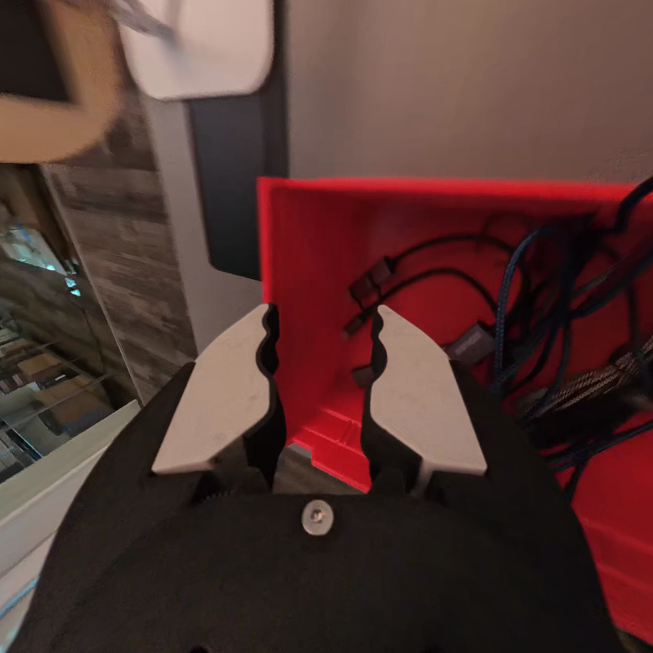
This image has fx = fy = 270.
### Estimate, in the real 3D scene, the distance from the spot at (x=162, y=204) to the spot at (x=177, y=186). I need it in centimetres.
~135.3 centimetres.

### Could you estimate how far the spot at (x=40, y=504) is from the camera? I need it in centimetres.
~206.2 centimetres.

### How much is the distance from the spot at (x=53, y=389) to the spot at (x=225, y=248)? I need it in centimetres.
~350.1 centimetres.

### Now find how far the spot at (x=208, y=590) is from the spot at (x=40, y=504). I need it in centimetres.
~321.3 centimetres.

### Which of the spot at (x=208, y=590) or the spot at (x=225, y=248) is the shorter distance from the camera?
The spot at (x=208, y=590).

### whats closer to the camera the spot at (x=53, y=389) or the spot at (x=162, y=204)
The spot at (x=162, y=204).

### What is the distance between the camera and the spot at (x=451, y=145)? I need it in centimetres.
~18.1 centimetres.

